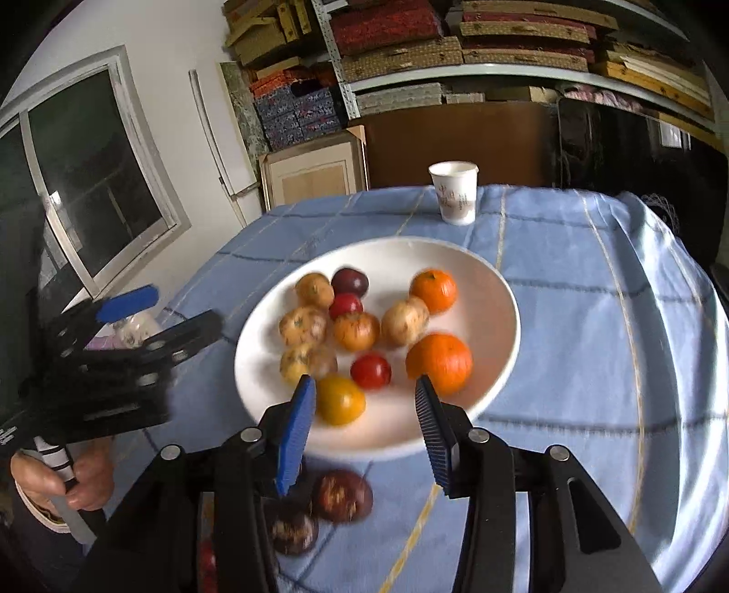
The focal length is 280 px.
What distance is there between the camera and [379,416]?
0.193 meters

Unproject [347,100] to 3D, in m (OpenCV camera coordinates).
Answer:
(-0.084, -0.941, 1.107)

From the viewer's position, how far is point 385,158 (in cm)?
119.4

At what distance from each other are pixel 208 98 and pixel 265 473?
5.543 feet

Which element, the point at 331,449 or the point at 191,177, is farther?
the point at 191,177

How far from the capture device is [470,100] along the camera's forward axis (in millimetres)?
924

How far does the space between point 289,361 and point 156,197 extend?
55.26 inches

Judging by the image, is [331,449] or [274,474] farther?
[331,449]

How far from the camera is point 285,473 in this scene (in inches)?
2.64

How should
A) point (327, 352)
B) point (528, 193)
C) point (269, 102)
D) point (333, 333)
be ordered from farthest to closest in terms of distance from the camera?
point (269, 102) > point (528, 193) > point (333, 333) > point (327, 352)

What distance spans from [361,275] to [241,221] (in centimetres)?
143.6

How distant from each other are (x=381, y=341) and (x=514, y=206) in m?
0.333

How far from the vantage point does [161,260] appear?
1.079 meters

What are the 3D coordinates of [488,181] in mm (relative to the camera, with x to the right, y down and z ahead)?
(535, -506, 1064)

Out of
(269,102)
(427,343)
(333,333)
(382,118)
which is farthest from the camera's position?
(269,102)

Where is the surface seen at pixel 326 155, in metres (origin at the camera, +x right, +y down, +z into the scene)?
(-0.185, -0.692, 1.245)

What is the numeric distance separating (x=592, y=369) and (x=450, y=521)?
0.166 m

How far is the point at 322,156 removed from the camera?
4.123 ft

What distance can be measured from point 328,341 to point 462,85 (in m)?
1.270

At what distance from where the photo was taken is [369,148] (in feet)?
3.914

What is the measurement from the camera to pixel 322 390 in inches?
7.09

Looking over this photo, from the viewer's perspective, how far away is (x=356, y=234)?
17.85 inches

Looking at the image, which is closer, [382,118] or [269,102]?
[382,118]
